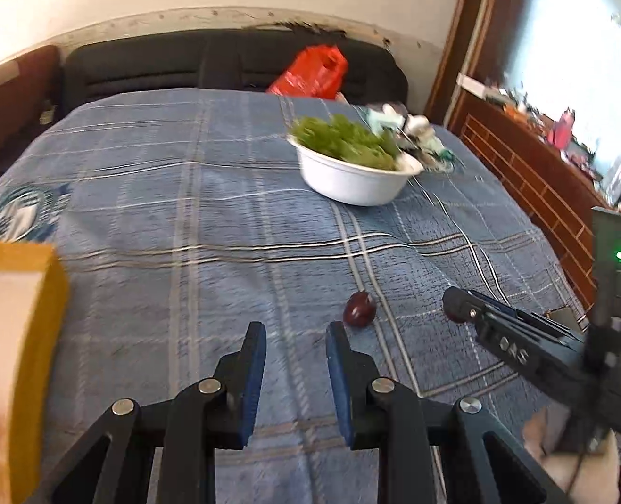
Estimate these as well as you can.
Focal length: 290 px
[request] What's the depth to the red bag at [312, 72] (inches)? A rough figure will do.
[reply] 34
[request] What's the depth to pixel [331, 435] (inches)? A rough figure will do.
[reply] 6
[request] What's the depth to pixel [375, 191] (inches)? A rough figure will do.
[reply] 11
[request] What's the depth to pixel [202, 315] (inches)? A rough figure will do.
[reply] 8
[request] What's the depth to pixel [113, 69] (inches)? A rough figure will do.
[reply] 38
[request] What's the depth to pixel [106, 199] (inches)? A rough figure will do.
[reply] 10
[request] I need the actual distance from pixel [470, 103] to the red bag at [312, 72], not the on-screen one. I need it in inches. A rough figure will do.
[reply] 30
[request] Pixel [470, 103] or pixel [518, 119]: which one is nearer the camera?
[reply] pixel [518, 119]
